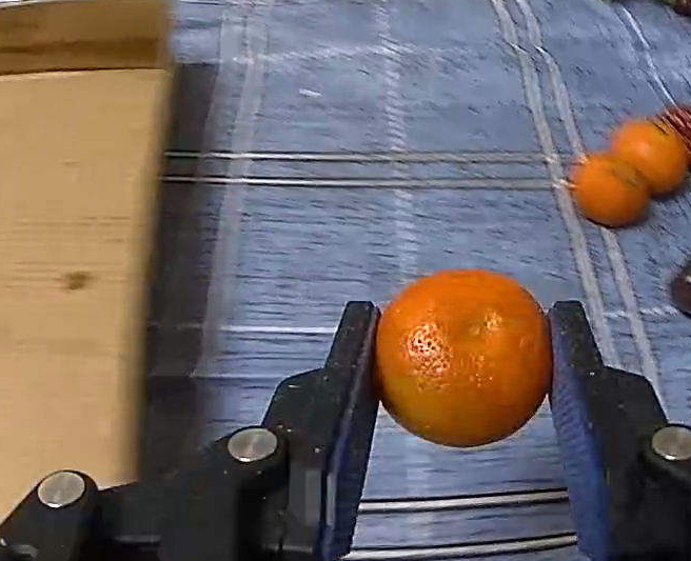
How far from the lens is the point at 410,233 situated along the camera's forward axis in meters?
0.259

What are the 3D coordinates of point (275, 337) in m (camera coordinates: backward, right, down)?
(-0.229, -0.025, 0.020)

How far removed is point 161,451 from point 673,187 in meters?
0.238

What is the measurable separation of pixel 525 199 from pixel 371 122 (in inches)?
3.19

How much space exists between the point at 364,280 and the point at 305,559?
17.4cm

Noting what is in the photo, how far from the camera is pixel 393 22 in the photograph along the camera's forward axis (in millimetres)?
347

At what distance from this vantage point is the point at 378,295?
0.241 m

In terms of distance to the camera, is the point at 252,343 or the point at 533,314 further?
the point at 252,343

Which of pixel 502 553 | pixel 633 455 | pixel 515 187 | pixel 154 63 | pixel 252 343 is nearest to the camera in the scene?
pixel 633 455

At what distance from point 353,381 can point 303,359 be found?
125mm

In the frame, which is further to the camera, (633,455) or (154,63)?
(154,63)

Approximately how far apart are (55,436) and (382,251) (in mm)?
142

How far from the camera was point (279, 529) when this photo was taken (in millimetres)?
78

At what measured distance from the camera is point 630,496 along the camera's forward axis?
2.87 inches

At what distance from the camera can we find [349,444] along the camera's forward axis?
91 millimetres

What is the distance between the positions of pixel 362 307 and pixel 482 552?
10.6 centimetres

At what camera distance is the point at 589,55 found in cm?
33.2

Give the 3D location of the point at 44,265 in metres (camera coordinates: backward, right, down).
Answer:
(-0.237, -0.119, -0.001)

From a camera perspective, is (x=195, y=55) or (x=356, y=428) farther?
(x=195, y=55)

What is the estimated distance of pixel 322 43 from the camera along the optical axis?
0.332m

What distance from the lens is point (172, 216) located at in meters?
0.259

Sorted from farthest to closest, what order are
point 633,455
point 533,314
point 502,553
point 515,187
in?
point 515,187 > point 502,553 > point 533,314 > point 633,455

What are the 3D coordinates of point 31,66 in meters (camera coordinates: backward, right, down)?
(-0.306, -0.174, -0.104)
